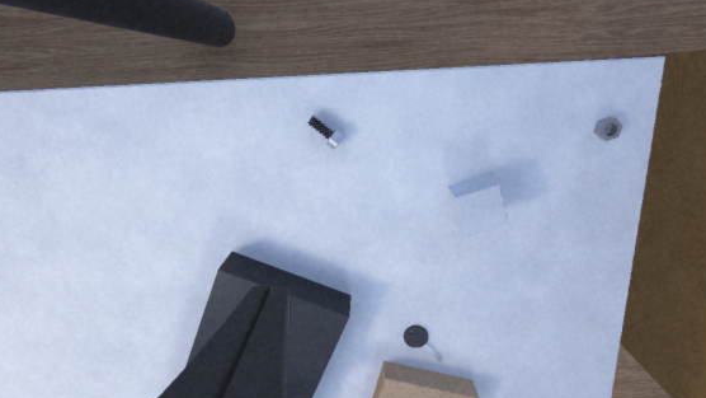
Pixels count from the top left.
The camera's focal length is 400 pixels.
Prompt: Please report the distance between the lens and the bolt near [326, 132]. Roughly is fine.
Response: About 37 centimeters.

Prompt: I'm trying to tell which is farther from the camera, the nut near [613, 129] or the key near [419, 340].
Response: The key.

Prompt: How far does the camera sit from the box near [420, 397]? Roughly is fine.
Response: About 44 centimeters.

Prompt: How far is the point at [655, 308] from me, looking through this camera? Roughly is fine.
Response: About 78 centimeters.

